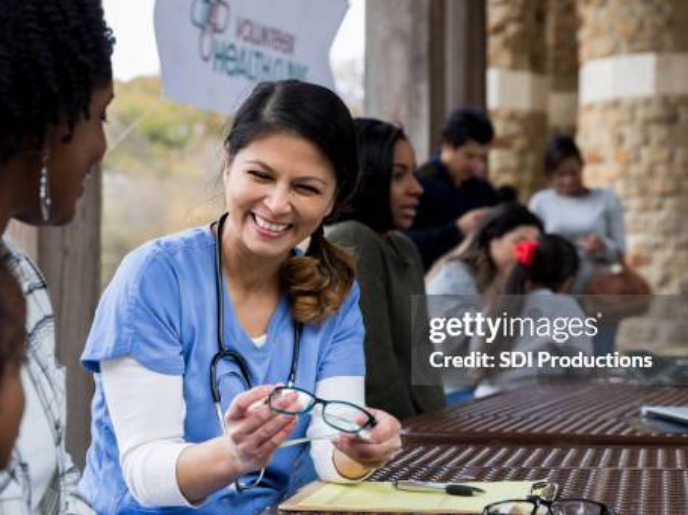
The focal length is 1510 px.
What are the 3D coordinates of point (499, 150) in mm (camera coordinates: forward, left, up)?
(13629, -1409, 972)

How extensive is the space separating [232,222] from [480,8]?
18.1 ft

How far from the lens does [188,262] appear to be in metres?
2.36

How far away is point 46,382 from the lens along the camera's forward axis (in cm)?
170

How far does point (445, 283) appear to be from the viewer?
183 inches

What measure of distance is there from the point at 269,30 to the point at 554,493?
2262mm

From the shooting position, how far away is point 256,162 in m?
2.47

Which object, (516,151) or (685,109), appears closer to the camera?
(685,109)

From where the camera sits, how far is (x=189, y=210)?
2.79 m

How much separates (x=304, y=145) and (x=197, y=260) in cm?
27

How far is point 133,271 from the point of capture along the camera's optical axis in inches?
90.2

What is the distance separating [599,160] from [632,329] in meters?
3.11

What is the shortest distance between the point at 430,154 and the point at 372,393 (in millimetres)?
2697

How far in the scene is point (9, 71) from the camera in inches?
62.1

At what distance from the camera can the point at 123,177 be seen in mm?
26834

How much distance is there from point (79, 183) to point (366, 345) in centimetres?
189

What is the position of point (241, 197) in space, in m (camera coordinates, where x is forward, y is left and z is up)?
(2.44, 0.17, 0.10)

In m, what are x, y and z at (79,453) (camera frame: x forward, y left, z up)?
(3.17, 0.56, -0.41)

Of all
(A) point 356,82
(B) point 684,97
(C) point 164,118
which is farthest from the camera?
(C) point 164,118

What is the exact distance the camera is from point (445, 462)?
2383mm

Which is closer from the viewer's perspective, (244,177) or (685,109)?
(244,177)

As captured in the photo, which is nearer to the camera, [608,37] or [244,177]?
[244,177]

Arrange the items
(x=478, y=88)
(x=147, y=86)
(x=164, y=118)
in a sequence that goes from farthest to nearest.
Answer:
(x=164, y=118)
(x=147, y=86)
(x=478, y=88)
